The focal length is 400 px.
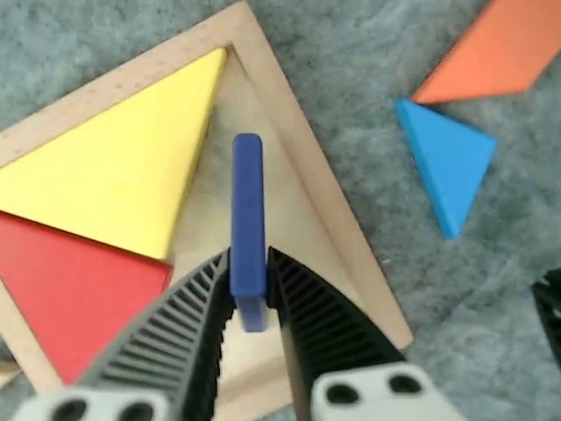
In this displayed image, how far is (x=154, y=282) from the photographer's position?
102mm

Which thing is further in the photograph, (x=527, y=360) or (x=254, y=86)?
(x=527, y=360)

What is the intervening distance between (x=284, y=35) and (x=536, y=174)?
0.076 metres

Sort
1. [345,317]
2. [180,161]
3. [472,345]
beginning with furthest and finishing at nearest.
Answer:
[472,345] → [180,161] → [345,317]

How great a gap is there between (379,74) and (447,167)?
0.095 ft

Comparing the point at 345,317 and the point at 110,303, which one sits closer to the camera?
the point at 345,317

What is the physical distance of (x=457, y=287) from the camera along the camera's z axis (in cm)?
11.5

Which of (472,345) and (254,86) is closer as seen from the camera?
(254,86)

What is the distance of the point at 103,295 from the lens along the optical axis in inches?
4.00

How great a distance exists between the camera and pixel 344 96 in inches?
4.02

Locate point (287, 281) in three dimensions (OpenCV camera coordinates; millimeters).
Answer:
(3, 15, 86)

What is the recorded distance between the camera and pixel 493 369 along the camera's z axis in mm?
122

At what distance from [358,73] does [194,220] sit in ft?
0.187

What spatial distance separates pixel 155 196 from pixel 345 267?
0.171 ft

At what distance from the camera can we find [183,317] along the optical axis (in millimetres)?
72

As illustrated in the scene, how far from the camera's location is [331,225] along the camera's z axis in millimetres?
102

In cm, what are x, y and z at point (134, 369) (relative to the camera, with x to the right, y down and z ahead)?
(-2.1, 2.5, 6.1)

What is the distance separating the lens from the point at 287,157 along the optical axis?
0.102 m

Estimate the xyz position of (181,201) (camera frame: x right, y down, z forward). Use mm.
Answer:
(-23, -2, 100)

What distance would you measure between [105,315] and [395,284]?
80 mm

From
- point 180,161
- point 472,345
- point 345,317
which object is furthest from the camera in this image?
point 472,345

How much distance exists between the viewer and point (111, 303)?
0.102 meters
